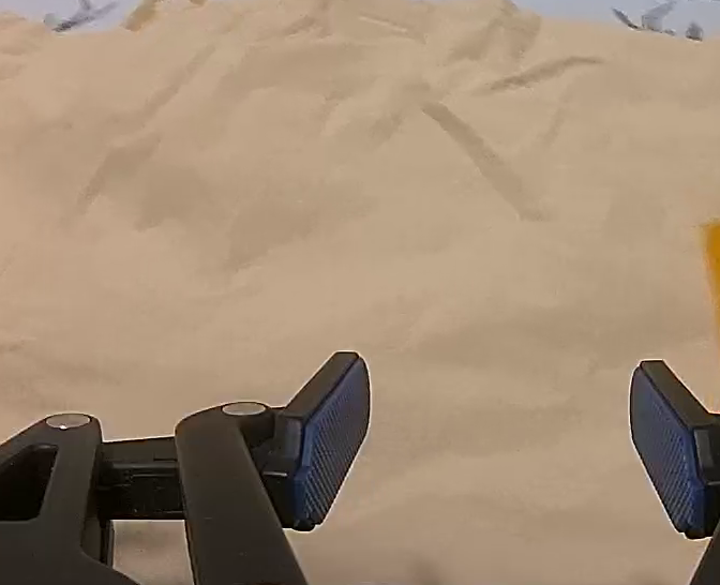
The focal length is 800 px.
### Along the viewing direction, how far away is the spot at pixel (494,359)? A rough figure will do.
Somewhere near 11 in.

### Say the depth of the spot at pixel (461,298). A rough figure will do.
Maybe 12 in.

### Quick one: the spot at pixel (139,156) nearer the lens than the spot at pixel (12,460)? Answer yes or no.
no

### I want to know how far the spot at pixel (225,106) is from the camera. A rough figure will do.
Approximately 15 in.

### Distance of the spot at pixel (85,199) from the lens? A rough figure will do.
14 in, roughly.

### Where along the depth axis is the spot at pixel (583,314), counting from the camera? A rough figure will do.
11 in, roughly.

